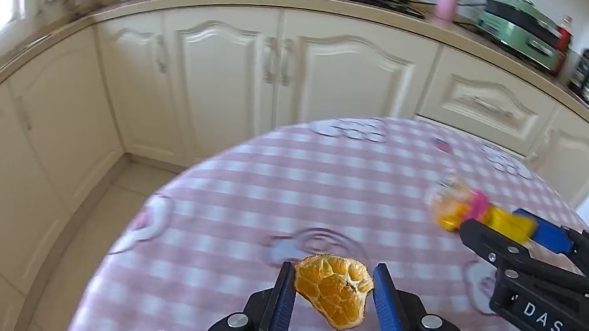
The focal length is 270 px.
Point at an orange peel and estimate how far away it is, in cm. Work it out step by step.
Position in the image: (335, 293)
Edge pixels: (322, 316), (340, 256)
Apparent span = √((340 − 322)² + (316 − 256)²) = 63 px
True span ≈ 2.8 cm
Distance = focal length × true span ÷ apparent span = 270 × 2.8 ÷ 63 = 12.0 cm
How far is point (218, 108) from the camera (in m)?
0.80
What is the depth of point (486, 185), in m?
0.25
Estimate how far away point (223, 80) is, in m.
0.72
